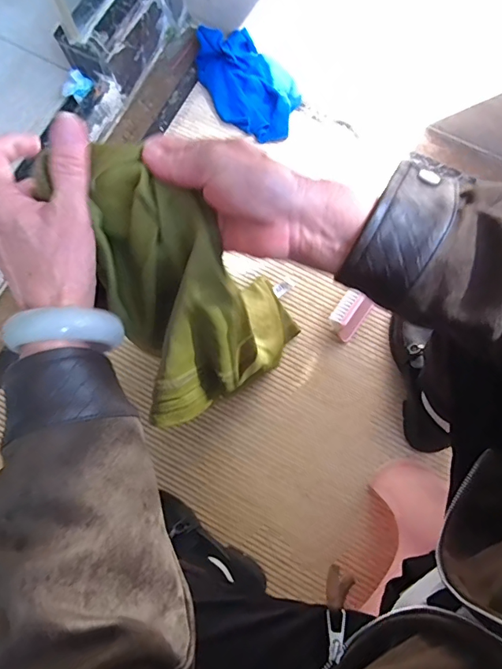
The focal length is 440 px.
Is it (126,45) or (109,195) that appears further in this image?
(126,45)

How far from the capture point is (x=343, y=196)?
0.253 meters

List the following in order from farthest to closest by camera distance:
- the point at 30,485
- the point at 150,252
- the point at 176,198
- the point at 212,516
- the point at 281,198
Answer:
1. the point at 212,516
2. the point at 150,252
3. the point at 176,198
4. the point at 281,198
5. the point at 30,485

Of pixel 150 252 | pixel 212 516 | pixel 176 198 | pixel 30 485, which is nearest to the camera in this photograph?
pixel 30 485

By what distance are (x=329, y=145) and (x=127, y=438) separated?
0.731 meters

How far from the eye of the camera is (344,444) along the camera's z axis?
0.696 m

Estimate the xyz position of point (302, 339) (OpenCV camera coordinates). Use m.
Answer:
(0.084, 0.009, 0.716)

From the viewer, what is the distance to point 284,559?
2.178 feet

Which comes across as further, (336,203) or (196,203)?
(196,203)

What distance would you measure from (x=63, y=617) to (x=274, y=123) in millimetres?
791

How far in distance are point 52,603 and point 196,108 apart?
2.715 ft

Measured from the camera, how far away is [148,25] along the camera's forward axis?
81.8 cm

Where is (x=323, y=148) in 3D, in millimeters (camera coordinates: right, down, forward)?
(136, -347, 816)

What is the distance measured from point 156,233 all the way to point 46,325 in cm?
9.7

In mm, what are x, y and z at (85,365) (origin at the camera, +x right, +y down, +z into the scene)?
(-94, 18, 250)

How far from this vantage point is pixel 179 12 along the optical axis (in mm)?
851

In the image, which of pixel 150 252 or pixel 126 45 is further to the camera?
pixel 126 45

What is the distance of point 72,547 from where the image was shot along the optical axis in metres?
0.211

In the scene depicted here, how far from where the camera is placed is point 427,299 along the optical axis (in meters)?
0.255

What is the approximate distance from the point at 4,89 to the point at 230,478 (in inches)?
34.04

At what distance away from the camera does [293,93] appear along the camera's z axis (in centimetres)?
80.8

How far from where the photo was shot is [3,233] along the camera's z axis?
0.256 m

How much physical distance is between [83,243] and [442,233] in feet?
0.679
